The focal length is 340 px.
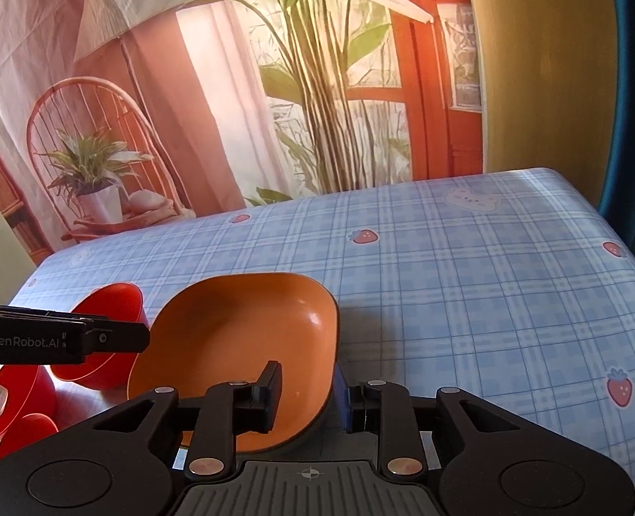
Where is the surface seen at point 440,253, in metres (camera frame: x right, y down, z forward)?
(0.114, -0.006, 0.301)

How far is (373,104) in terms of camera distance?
0.42m

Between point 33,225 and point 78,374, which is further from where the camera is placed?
point 33,225

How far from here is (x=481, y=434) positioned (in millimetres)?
61

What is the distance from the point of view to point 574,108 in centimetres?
39.3

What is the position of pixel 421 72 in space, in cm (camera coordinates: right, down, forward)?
(13.4, -24.3, 37.9)

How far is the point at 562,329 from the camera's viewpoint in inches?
7.97

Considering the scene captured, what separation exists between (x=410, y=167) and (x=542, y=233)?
8.76 inches

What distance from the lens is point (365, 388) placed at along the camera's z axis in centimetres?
9.4

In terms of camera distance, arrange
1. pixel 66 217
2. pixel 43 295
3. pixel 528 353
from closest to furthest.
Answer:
pixel 528 353 < pixel 43 295 < pixel 66 217

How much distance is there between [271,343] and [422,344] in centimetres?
11.3

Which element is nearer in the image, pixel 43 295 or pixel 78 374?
pixel 78 374

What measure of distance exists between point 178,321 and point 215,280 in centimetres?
4.7

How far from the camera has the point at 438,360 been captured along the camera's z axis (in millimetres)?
216

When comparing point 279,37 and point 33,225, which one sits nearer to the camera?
point 279,37

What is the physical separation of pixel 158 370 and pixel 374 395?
0.20 meters

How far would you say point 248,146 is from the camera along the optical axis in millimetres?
503

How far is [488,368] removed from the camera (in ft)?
0.66

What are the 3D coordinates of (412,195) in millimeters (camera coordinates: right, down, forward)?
(115, -77, 398)

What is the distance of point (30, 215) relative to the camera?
2.273ft

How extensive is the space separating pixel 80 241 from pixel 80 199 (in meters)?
0.16

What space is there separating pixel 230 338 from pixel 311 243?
0.14m

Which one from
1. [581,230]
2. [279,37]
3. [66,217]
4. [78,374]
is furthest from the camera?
[66,217]
